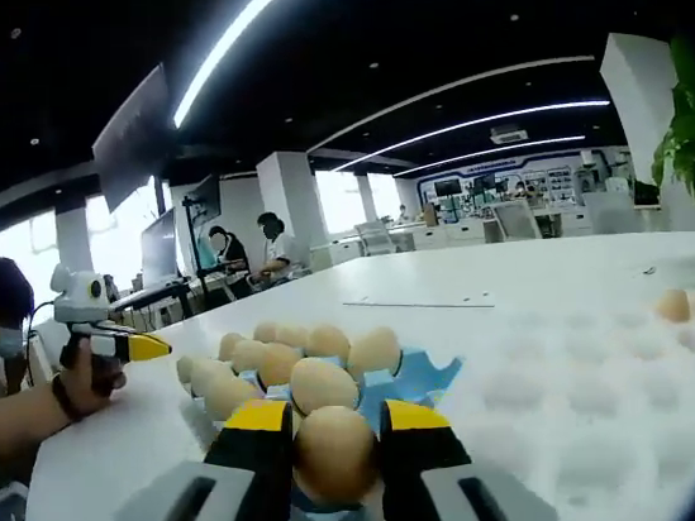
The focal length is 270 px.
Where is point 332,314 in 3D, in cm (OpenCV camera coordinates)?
(-2.6, 9.3, 45.3)

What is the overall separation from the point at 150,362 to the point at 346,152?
5.36 meters

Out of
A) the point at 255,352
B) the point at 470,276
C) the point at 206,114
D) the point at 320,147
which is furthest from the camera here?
the point at 320,147

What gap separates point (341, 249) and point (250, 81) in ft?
7.82

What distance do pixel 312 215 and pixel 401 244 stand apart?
2.02 meters

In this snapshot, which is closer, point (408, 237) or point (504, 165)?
point (408, 237)

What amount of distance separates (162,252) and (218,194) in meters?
1.14

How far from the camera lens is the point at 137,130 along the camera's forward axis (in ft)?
2.02

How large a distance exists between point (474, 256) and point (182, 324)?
823mm

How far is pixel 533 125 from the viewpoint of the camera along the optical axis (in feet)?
12.81

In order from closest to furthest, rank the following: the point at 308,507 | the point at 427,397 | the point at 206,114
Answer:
1. the point at 308,507
2. the point at 427,397
3. the point at 206,114

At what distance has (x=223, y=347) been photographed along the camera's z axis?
9.74 inches

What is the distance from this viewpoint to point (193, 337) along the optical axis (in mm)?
471

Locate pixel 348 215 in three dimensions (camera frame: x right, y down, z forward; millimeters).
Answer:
(29, -924, 5435)

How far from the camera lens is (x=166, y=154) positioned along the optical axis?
2.101 ft

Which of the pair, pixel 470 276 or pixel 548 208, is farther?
pixel 548 208

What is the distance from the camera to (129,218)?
3223 millimetres

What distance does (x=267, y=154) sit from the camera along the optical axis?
4.24 metres

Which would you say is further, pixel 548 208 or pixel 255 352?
pixel 548 208

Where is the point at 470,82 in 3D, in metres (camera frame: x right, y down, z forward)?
(1.686, -2.462, 2.769)

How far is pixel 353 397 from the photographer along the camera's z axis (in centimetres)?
14.6

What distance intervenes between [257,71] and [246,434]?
2902 mm

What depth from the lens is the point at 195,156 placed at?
3422 mm
